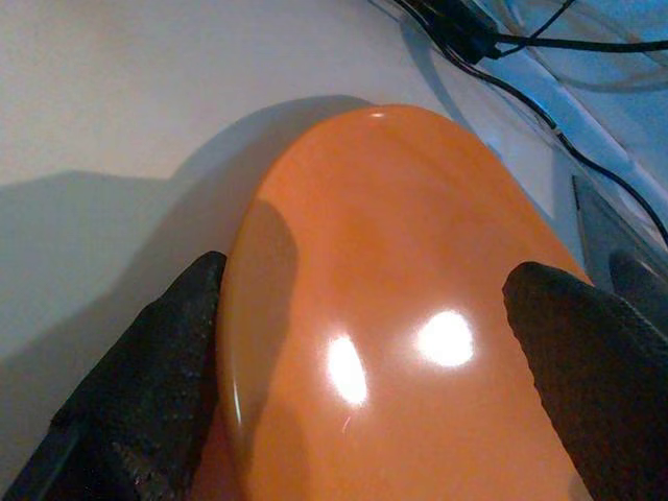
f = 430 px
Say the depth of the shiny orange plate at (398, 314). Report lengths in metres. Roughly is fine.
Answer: 0.15 metres
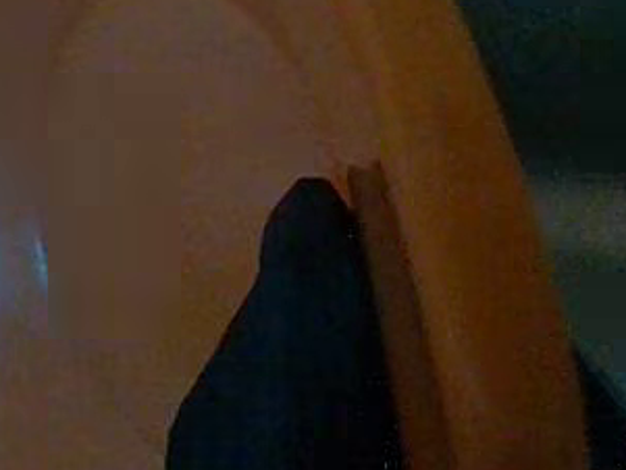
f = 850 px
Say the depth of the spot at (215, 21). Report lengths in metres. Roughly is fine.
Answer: 0.10 metres
